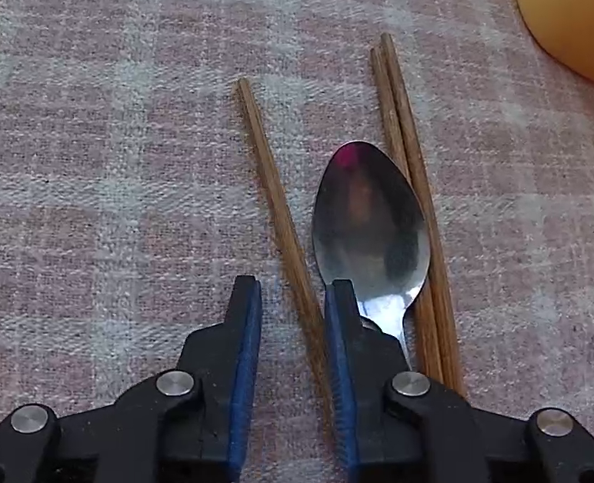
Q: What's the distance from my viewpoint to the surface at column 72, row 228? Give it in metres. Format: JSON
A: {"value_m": 0.119}
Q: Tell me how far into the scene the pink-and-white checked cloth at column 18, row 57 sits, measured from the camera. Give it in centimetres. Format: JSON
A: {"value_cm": 12.2}
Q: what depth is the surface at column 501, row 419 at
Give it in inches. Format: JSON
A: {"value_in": 3.0}
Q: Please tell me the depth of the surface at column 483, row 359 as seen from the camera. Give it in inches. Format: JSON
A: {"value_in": 5.8}
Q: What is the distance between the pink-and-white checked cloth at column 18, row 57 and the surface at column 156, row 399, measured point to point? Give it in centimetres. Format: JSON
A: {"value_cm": 11.5}
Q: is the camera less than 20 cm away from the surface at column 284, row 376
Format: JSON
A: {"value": true}
